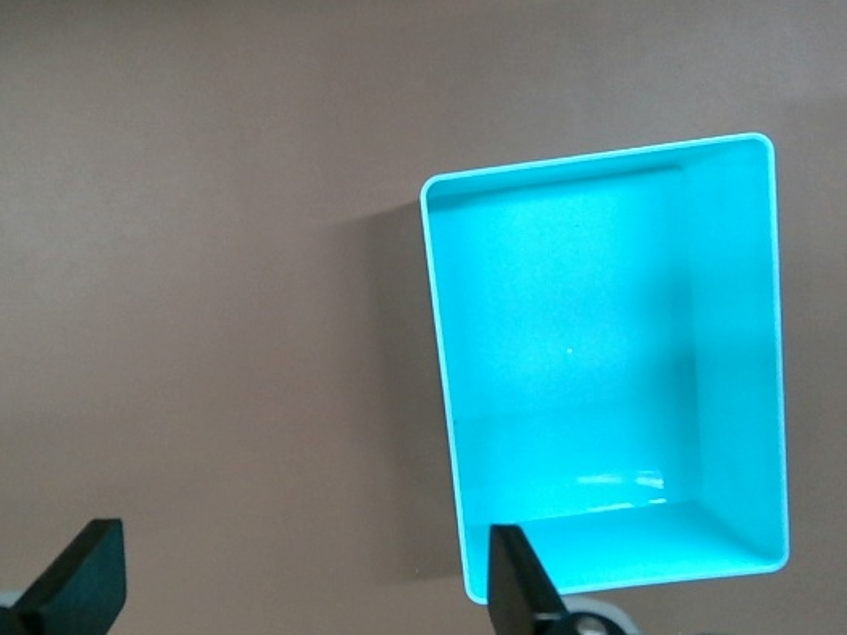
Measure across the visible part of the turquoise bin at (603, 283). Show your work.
True size ≈ 25.2 cm
Edge pixels: (444, 387), (780, 350)
Size in pixels = sqrt((780 - 444)^2 + (387 - 350)^2) = 338 px
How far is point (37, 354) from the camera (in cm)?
55.7
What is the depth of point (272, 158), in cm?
53.0
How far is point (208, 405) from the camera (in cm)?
55.9
